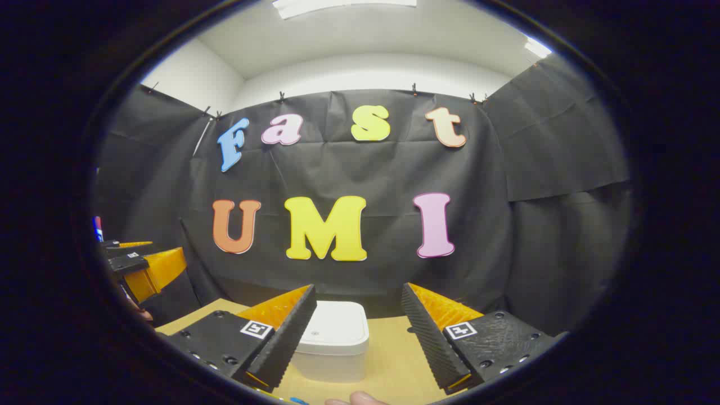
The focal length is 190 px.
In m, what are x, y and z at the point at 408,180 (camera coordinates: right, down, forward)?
(0.196, -0.134, 0.731)

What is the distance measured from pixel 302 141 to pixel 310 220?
1.408 feet

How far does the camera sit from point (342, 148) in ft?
2.528

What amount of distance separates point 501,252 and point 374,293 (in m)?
0.616

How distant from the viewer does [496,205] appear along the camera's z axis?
2.151 ft

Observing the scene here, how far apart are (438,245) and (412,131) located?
0.600m

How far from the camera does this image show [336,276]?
0.660 meters

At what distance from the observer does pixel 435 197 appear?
0.688 metres

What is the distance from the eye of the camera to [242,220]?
2.272 ft

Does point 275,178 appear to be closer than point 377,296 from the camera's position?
No

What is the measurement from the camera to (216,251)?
2.114ft

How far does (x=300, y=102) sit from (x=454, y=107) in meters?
0.895

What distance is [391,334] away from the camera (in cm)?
53.5

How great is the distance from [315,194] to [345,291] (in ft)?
1.519

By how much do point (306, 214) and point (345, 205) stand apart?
16.6 cm

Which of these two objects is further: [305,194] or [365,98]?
[365,98]

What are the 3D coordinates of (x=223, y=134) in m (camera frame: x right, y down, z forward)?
(-0.876, -0.534, 0.786)

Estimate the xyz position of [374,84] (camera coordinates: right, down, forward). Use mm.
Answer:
(80, -878, 861)

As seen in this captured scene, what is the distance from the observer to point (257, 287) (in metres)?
0.630

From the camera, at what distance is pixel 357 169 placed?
74.9 cm

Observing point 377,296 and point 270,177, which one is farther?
point 270,177
